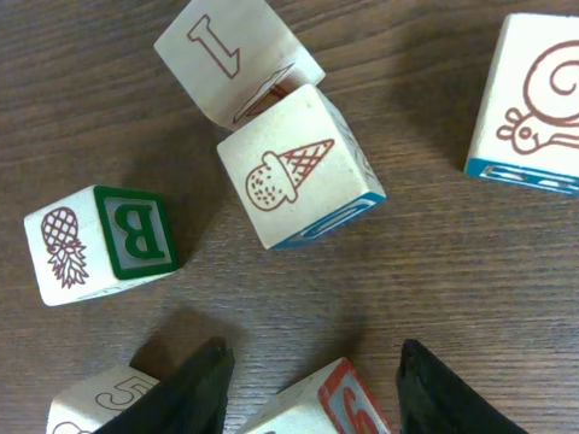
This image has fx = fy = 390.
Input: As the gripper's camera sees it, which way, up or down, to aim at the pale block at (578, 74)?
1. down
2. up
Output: 2. up
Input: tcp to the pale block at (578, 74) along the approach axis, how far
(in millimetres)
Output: 9 mm
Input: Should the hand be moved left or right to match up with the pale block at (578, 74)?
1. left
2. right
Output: 2. right
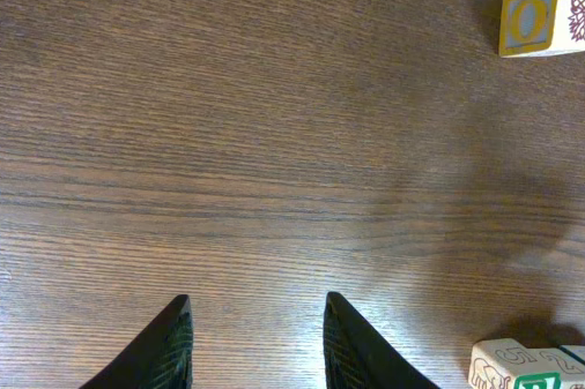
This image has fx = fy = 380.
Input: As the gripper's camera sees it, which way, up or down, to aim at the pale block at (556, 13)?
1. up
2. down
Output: 1. up
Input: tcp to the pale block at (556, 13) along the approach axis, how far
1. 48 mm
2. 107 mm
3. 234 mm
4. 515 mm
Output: 2. 107 mm
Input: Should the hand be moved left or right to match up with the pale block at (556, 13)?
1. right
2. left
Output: 1. right
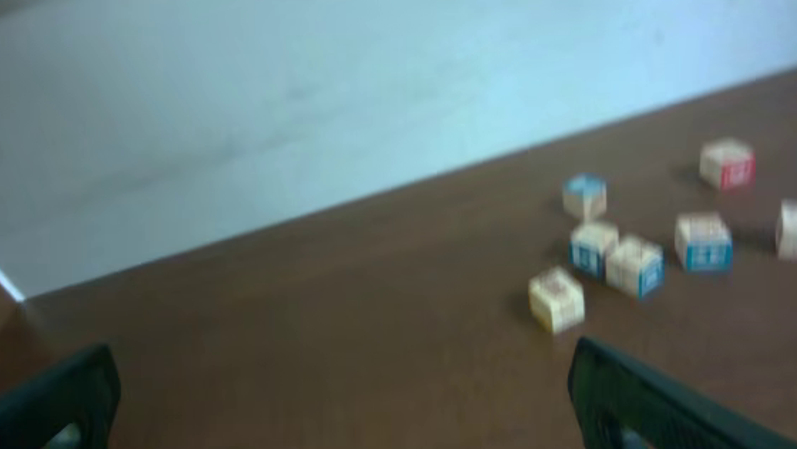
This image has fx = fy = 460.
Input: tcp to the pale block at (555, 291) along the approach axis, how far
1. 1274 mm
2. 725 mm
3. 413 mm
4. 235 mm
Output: 4. 235 mm
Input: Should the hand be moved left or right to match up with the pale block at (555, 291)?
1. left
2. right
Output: 2. right
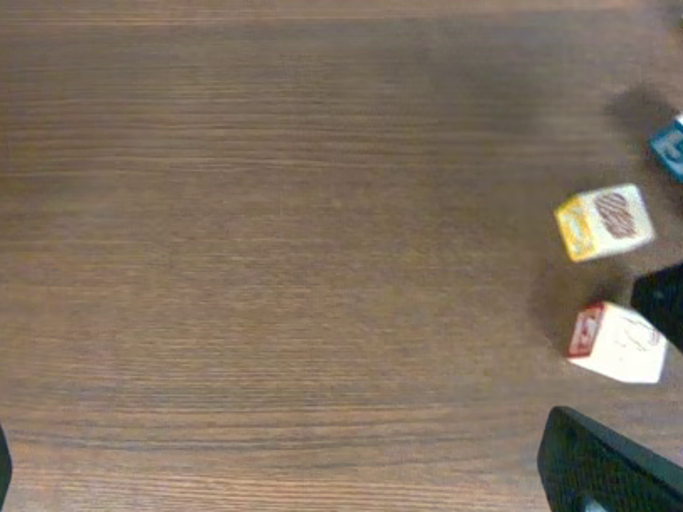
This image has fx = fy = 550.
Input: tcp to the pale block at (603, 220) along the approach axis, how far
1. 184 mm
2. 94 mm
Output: 1. 184 mm
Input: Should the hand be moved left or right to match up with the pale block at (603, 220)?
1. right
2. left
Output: 1. right
